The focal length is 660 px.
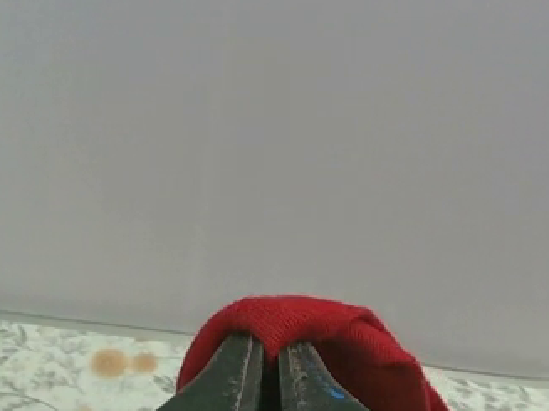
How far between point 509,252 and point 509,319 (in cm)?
12.0

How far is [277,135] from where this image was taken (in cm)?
61.0

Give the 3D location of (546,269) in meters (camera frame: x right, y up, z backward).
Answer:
(0.301, -0.071, -0.721)

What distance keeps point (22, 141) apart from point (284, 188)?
0.250m

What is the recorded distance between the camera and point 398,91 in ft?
1.891

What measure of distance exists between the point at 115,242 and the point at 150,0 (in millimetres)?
279

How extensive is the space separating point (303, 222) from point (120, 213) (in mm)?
188

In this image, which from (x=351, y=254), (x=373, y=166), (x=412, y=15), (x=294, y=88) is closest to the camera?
(x=412, y=15)

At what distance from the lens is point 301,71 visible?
0.566m

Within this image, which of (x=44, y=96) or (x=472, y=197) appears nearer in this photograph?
(x=44, y=96)

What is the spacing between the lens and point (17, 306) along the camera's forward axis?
0.780 metres

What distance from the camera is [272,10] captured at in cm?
53.0

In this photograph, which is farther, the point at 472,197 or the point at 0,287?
the point at 0,287

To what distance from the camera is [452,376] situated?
2.657ft

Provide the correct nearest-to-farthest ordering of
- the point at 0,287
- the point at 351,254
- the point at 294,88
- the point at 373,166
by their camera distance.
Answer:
the point at 294,88 < the point at 373,166 < the point at 351,254 < the point at 0,287

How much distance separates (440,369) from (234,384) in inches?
30.44

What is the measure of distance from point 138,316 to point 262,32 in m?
0.399

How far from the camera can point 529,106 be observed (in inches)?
22.93

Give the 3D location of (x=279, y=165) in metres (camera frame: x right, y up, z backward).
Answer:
(0.005, 0.037, -0.633)

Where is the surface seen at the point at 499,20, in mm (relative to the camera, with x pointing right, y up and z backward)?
(178, 145, -530)

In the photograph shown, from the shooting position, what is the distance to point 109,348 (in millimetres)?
756

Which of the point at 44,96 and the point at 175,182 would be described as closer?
the point at 44,96

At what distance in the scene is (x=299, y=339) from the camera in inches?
4.97
